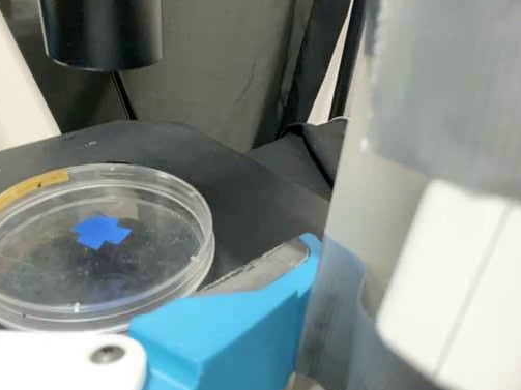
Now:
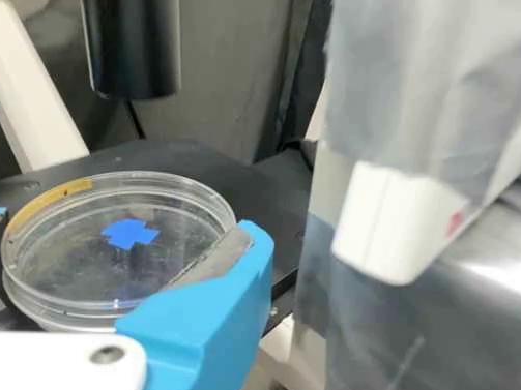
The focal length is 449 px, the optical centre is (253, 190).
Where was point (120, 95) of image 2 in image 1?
[84, 64]
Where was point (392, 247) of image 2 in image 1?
[501, 350]
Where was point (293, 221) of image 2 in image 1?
[297, 226]
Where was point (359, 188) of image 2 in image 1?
[438, 233]
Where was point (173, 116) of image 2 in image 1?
[169, 95]
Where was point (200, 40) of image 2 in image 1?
[199, 15]
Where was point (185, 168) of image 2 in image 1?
[171, 156]
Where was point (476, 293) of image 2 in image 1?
out of view
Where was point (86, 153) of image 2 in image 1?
[57, 135]
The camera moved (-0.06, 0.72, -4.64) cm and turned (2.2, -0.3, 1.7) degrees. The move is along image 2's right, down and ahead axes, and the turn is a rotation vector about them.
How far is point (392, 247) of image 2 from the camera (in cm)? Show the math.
Same point in image 1: (501, 350)
Lens distortion: small
Corrected for the turn = (501, 350) rotated by (-2.2, 0.3, -1.7) degrees = (513, 363)
Parallax in x = 513 − 392 = 121 px
Pixels from centre = 513 − 253 = 260 px
Depth = (focal length × move right − pixels from centre × move ahead) ÷ parallax = (449 × (-0.06) − 260 × (-4.64)) ÷ 121 = (-26.94 − (-1206.4)) ÷ 121 = 1179.46 ÷ 121 = 9.7 cm
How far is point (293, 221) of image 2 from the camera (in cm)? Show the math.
Same point in image 1: (297, 226)
Lens distortion: small
Corrected for the turn = (297, 226) rotated by (-2.2, 0.3, -1.7) degrees = (301, 242)
Parallax in y = 242 − 221 = 21 px
Pixels from centre = 242 − 190 = 52 px
Depth = (focal length × move down − pixels from centre × move ahead) ÷ parallax = (449 × 0.72 − 52 × (-4.64)) ÷ 21 = (323.28 − (-241.28)) ÷ 21 = 564.56 ÷ 21 = 26.9 cm
